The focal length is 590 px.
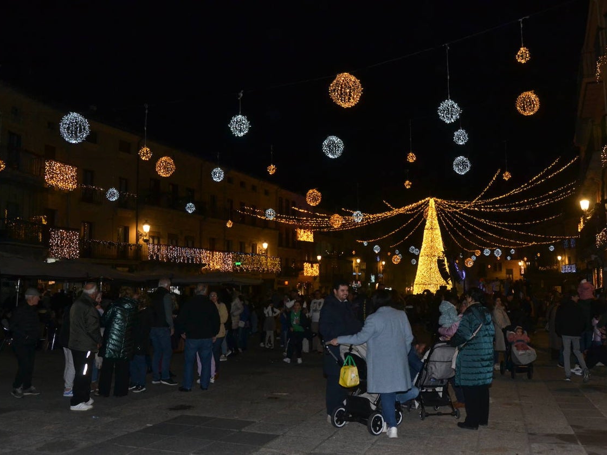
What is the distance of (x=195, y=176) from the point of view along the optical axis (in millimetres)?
38918

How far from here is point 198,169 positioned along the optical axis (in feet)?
129

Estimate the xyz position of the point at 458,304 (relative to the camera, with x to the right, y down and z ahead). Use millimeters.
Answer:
(3943, 1948, 14969)

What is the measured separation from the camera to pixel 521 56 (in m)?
11.3

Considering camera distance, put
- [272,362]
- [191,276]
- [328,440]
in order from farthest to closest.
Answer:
[191,276], [272,362], [328,440]

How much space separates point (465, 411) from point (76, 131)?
42.1 ft

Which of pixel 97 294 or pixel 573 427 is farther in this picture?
pixel 97 294

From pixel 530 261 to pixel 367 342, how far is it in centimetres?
6677

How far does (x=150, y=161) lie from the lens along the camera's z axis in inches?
1351

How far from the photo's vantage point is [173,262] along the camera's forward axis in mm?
35049

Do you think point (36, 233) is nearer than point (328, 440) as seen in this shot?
No

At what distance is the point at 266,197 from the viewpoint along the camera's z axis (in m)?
48.5

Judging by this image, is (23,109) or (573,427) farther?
(23,109)

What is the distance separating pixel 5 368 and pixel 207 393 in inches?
221

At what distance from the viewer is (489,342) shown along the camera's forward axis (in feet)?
23.3

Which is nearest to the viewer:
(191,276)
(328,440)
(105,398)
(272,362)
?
(328,440)

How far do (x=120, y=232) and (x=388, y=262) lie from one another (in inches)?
2027

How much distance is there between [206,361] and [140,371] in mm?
1082

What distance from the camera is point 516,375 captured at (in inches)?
461

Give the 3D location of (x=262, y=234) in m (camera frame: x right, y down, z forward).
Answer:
(-3.37, 0.55, 48.10)

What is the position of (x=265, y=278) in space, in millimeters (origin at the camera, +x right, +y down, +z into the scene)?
(-2998, 4036, 47095)

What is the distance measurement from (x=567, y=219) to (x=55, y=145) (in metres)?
44.1

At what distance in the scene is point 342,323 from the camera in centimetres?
738
